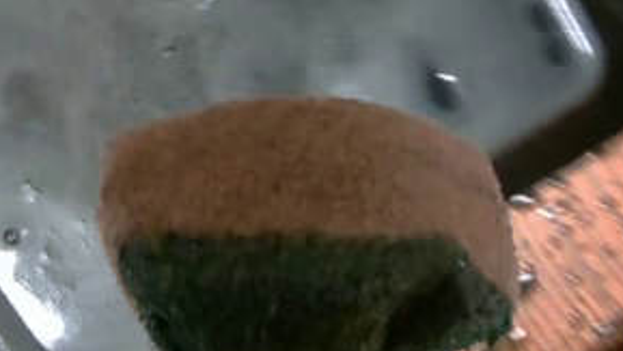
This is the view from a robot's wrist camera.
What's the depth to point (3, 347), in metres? Around 0.265 m.
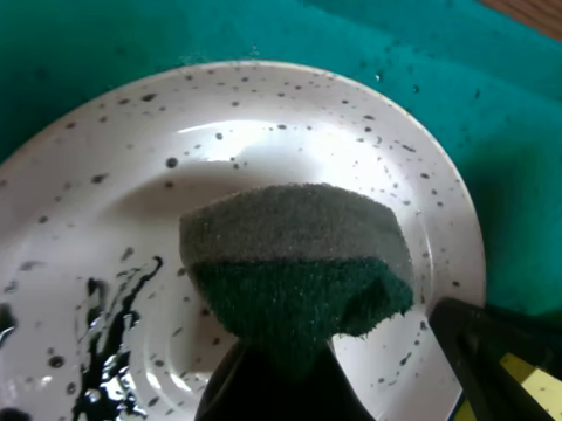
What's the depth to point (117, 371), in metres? Around 0.125 m.
